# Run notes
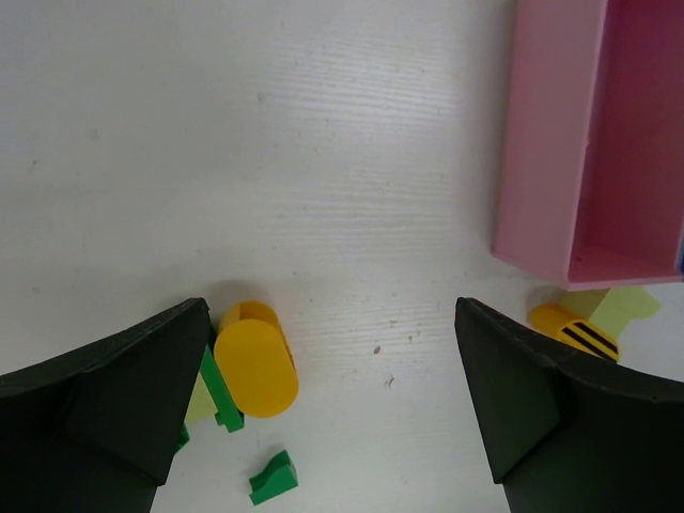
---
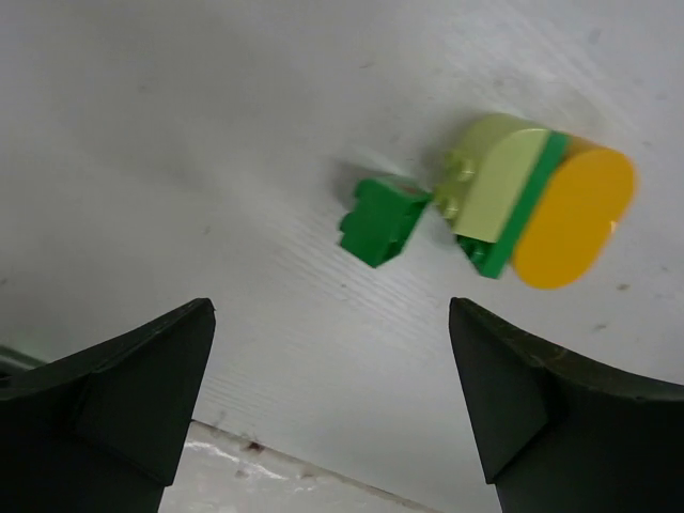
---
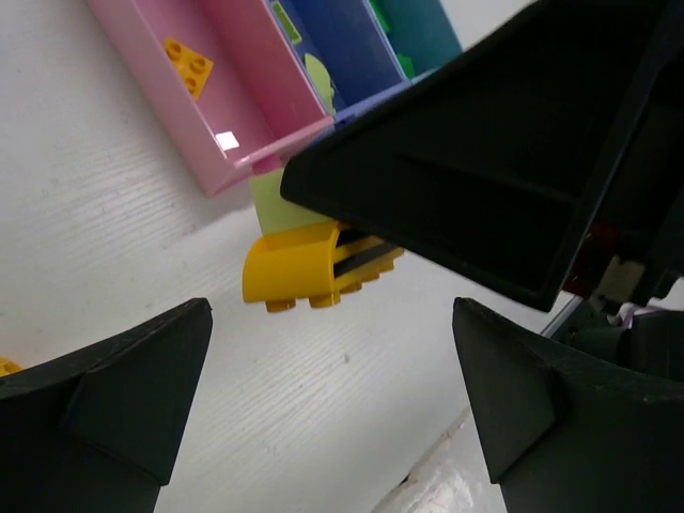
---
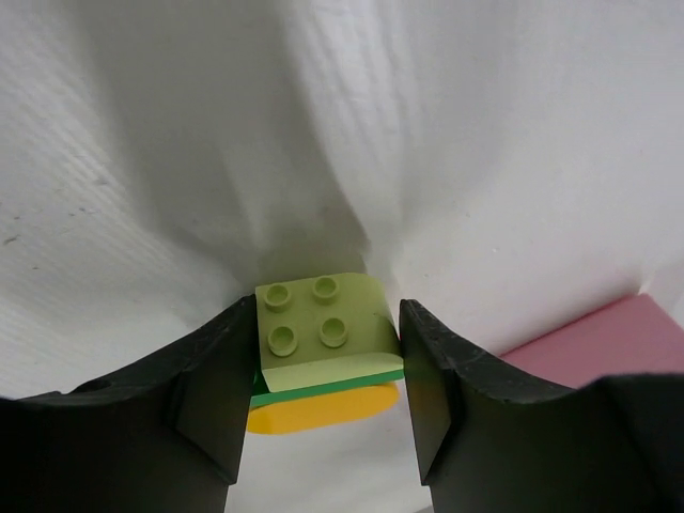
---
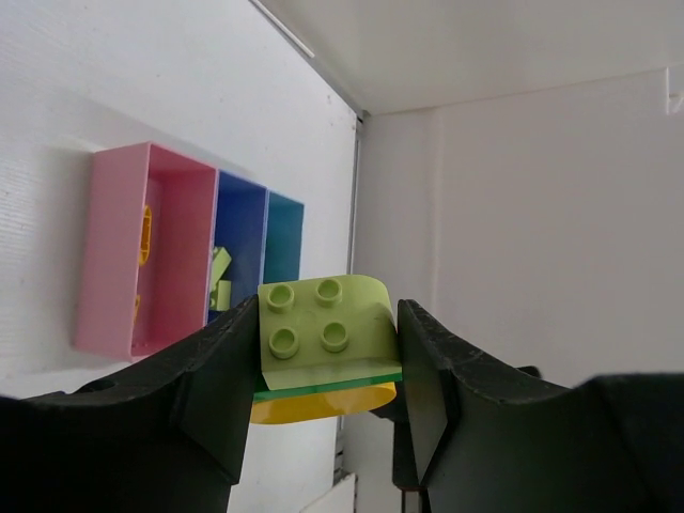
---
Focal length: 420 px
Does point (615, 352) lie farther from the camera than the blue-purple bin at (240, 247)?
yes
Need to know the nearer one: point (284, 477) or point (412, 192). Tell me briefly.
Looks like point (284, 477).
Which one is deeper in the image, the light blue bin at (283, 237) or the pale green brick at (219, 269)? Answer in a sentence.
The light blue bin lies farther out.
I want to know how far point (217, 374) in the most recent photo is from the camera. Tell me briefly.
0.100 meters.
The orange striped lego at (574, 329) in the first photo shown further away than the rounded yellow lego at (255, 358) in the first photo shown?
yes
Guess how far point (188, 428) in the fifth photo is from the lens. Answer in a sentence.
It's 0.082 meters away.
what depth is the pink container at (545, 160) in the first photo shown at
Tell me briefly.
Roughly 0.227 meters.
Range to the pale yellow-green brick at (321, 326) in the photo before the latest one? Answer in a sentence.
I'd say 0.132 meters.
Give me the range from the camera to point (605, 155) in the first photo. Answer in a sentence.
The depth is 0.273 meters.
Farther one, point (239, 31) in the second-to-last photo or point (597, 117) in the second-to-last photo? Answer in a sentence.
Point (597, 117) in the second-to-last photo is farther.
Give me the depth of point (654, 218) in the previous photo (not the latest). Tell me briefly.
Looks like 0.212 meters.
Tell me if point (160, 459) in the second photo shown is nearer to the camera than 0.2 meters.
yes
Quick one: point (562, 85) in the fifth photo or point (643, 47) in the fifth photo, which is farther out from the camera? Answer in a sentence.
My answer is point (562, 85) in the fifth photo.
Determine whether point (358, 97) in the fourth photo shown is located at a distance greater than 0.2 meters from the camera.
no
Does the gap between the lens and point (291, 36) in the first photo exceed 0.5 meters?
no
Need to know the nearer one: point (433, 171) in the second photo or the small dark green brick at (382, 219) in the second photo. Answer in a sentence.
It looks like the small dark green brick at (382, 219) in the second photo is nearer.
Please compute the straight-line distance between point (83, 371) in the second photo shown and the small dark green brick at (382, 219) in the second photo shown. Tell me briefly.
roughly 0.111 meters
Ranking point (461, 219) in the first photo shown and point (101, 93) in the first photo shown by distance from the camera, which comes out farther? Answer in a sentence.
Point (461, 219) in the first photo shown is deeper.
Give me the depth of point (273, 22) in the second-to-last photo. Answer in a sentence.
The camera is 0.093 meters from point (273, 22) in the second-to-last photo.
